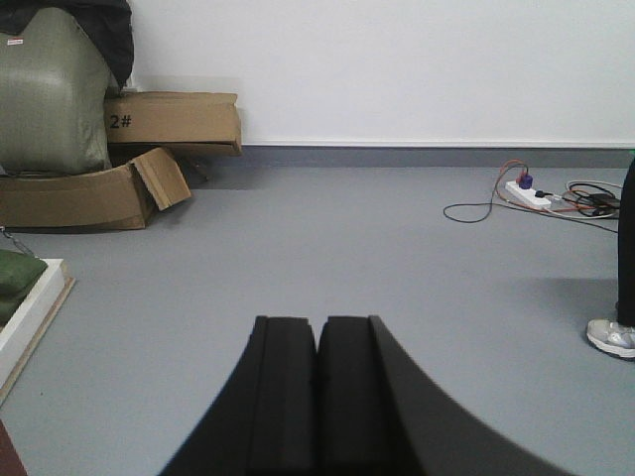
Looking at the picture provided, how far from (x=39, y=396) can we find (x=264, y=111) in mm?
1457

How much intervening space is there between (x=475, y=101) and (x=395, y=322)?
1.24m

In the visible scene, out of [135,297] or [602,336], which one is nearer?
[602,336]

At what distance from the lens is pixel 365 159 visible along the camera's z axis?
237.4cm

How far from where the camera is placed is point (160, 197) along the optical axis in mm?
1821

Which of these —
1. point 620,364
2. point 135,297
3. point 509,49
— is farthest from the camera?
point 509,49

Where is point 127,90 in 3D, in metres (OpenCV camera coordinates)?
(-0.816, -0.561, 2.132)

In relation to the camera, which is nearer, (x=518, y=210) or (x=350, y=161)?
(x=518, y=210)

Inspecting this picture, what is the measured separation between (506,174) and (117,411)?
190.6 centimetres

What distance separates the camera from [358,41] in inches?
81.57

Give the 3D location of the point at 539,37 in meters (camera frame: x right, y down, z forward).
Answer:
(0.929, -0.769, 2.073)

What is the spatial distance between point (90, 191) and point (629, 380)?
1.75 m

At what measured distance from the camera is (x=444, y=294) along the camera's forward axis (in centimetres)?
158.2

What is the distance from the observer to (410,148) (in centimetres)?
234.4

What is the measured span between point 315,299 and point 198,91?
1158 mm

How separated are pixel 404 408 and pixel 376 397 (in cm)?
1.4

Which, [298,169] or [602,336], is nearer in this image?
[602,336]

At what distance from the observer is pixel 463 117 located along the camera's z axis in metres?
2.27

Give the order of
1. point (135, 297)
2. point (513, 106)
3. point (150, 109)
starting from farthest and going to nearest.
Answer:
point (513, 106), point (150, 109), point (135, 297)

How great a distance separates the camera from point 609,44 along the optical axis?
2.09 metres

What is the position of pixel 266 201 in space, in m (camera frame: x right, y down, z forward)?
(-0.214, -0.080, 2.080)

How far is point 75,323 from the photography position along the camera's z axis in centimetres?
143.5

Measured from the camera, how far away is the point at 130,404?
1200 mm
